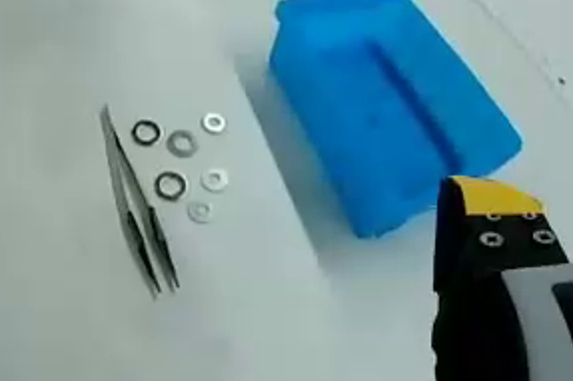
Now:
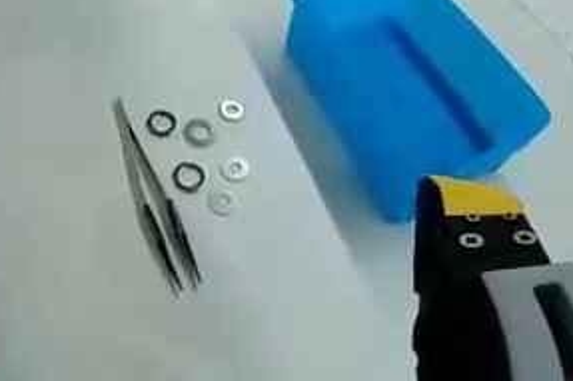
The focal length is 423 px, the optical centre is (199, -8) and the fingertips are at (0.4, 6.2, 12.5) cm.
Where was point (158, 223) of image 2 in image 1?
[140, 229]
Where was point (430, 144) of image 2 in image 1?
[404, 165]
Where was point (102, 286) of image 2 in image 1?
[84, 287]
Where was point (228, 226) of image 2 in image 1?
[206, 234]
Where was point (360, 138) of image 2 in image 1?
[337, 156]
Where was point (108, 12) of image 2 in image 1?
[100, 17]
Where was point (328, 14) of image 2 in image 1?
[312, 34]
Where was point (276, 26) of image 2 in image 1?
[261, 43]
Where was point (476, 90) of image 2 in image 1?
[452, 115]
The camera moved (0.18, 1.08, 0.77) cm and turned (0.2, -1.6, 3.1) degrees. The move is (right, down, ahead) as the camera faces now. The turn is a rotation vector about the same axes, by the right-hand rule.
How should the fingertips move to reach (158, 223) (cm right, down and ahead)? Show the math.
Match in image 1: (140, 229)
Lens distortion: too large to triangulate
Estimated depth ≈ 19.1 cm
Right of the camera ≈ -2.1 cm
Down from the camera ≈ 11.7 cm
From the fingertips = (right, down, depth) - fingertips = (-2.1, 11.7, 19.1) - (0.4, 6.2, 12.5) = (-2.5, 5.5, 6.6) cm
Would the fingertips close on that exact spot? no
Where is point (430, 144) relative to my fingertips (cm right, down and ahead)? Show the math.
Match in image 1: (404, 165)
Lens distortion: too large to triangulate
Estimated depth ≈ 23.1 cm
Right of the camera ≈ 14.9 cm
Down from the camera ≈ 9.8 cm
From the fingertips = (right, down, depth) - fingertips = (14.9, 9.8, 23.1) - (0.4, 6.2, 12.5) = (14.5, 3.6, 10.6) cm
Would the fingertips close on that exact spot? no
